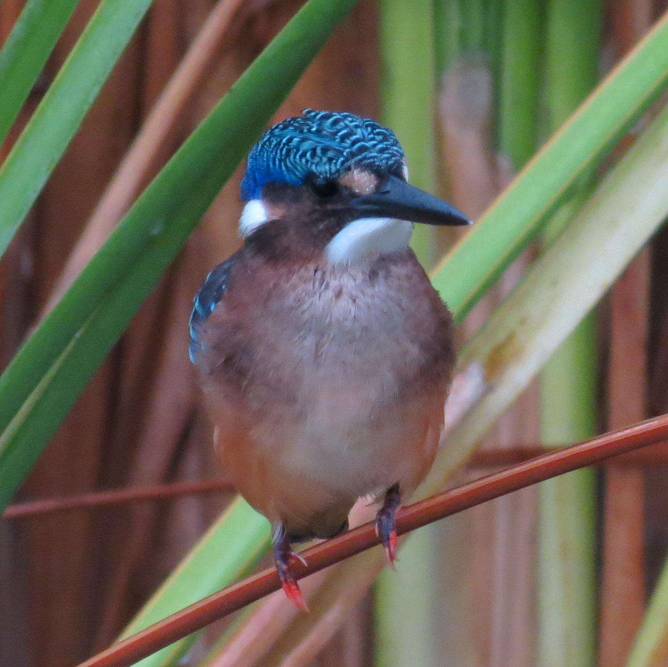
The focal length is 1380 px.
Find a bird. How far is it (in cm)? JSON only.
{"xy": [326, 333], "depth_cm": 24.2}
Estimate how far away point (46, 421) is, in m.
0.227
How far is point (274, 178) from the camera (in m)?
0.245
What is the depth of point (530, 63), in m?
0.300
